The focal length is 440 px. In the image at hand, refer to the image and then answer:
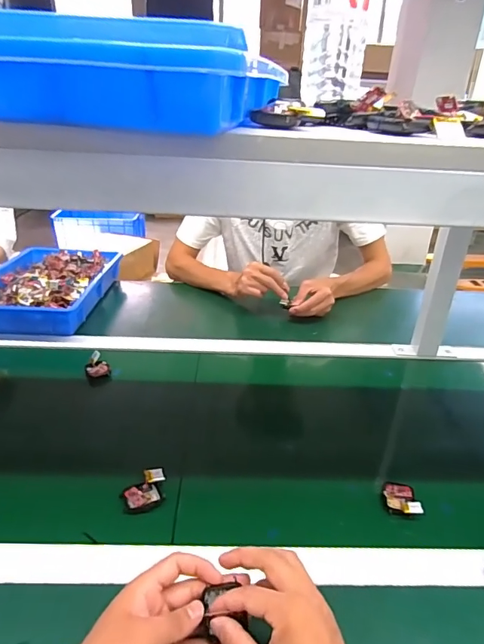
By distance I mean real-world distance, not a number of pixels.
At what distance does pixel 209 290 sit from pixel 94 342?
327 mm

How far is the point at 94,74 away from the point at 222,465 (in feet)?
3.800

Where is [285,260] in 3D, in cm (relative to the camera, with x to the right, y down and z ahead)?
(11.1, -15.7, 110.0)

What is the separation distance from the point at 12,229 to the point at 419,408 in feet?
3.447

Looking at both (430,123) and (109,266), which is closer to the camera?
(430,123)

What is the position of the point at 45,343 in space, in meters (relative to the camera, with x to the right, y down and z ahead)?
(-0.384, 0.041, 0.867)

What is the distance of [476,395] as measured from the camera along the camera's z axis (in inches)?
31.34

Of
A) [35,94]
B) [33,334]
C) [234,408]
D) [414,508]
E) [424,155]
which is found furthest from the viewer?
[234,408]

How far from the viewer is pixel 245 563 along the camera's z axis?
0.377 m

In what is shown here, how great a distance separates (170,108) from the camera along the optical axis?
0.249 metres

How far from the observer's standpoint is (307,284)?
93.2 cm

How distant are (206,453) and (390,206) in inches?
43.55

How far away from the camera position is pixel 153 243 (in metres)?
2.552

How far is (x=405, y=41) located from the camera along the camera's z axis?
2292 mm

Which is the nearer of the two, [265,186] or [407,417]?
[265,186]

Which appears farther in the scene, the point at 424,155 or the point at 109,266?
the point at 109,266

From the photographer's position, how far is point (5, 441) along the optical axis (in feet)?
3.853

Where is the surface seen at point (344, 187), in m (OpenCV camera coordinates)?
(0.071, -0.093, 0.298)

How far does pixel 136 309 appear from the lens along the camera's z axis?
0.959m

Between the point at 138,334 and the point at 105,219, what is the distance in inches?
81.49

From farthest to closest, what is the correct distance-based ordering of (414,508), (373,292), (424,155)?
1. (373,292)
2. (414,508)
3. (424,155)

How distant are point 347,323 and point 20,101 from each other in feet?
2.807

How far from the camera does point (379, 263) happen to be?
3.493 ft
